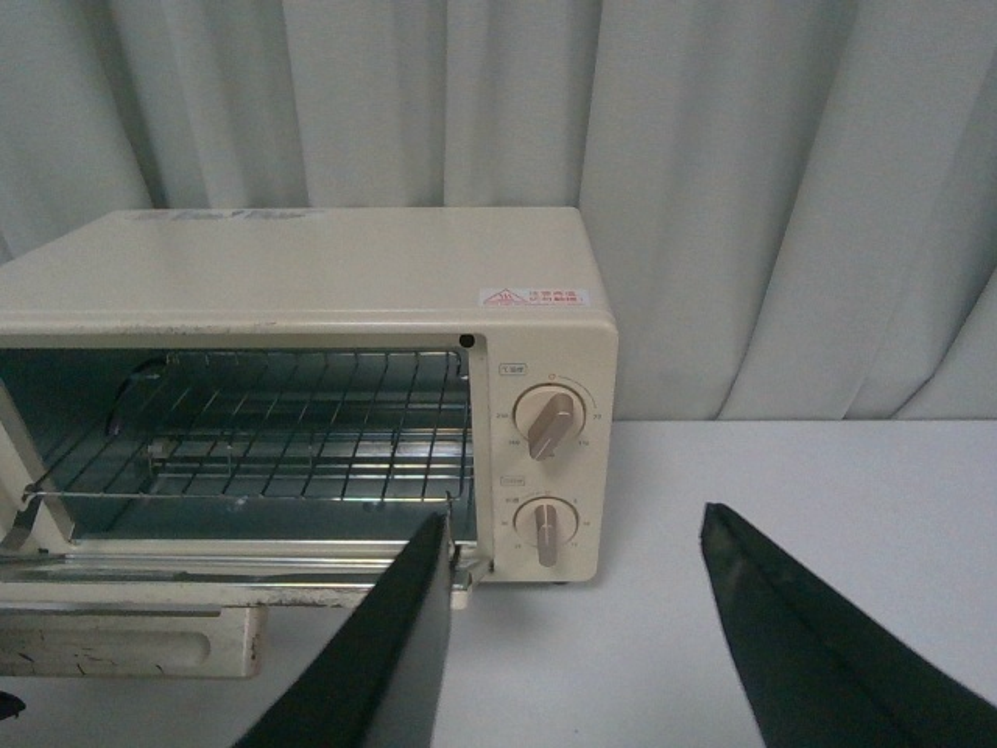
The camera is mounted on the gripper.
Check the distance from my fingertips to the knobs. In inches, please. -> 8.2 inches.
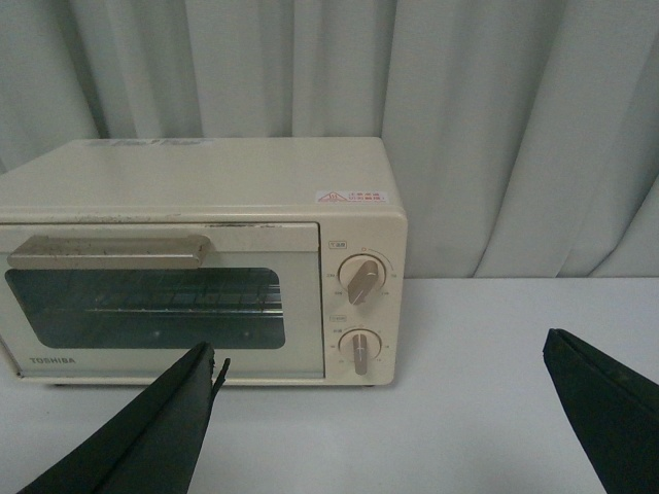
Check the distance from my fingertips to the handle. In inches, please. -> 9.7 inches.
